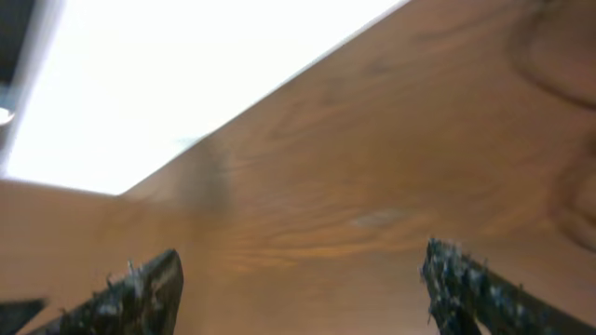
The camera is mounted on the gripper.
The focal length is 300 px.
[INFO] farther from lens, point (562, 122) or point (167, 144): Point (167, 144).
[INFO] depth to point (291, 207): 0.514 m.
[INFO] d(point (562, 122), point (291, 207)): 0.365 m.
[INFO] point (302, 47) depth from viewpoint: 0.531 m.
